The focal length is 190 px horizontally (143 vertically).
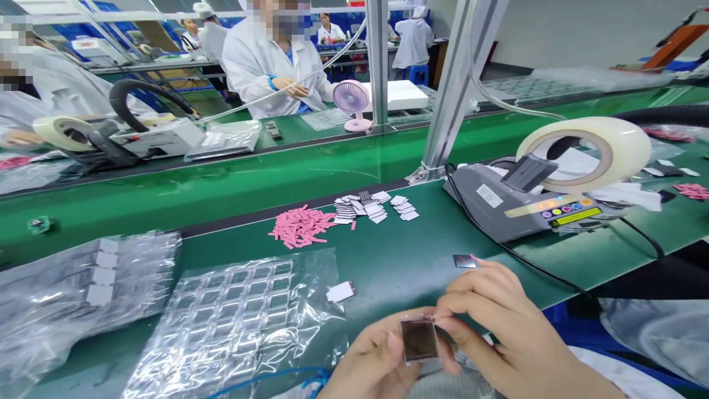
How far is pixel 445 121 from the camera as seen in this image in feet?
0.988

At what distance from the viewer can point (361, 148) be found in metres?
0.825

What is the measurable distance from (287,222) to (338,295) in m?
0.208

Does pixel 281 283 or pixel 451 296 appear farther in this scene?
pixel 281 283

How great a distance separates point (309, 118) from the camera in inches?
32.87

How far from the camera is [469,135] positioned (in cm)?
78.0

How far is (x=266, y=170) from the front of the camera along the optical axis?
917 mm

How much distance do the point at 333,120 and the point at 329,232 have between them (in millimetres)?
662

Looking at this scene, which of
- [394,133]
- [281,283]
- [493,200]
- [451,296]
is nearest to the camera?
[451,296]

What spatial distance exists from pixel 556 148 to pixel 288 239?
22.27 inches

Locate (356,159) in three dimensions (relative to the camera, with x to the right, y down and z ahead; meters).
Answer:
(0.011, -0.240, 0.839)

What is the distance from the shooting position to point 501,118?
0.763 metres

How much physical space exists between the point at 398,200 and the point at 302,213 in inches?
8.33

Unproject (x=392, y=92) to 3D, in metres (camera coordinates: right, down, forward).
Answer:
(0.163, -0.615, 0.772)

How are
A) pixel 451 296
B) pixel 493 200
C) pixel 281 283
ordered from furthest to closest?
pixel 281 283 → pixel 493 200 → pixel 451 296

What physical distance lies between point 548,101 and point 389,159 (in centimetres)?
85.1

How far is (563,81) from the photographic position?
0.810m

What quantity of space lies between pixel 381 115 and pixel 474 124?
467 millimetres

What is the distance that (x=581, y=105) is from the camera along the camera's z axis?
0.784 m

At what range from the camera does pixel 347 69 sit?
420.7cm

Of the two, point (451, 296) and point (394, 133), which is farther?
point (394, 133)

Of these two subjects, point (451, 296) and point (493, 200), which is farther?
point (493, 200)

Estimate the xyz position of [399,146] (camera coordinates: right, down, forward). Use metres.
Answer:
(0.176, -0.272, 0.698)
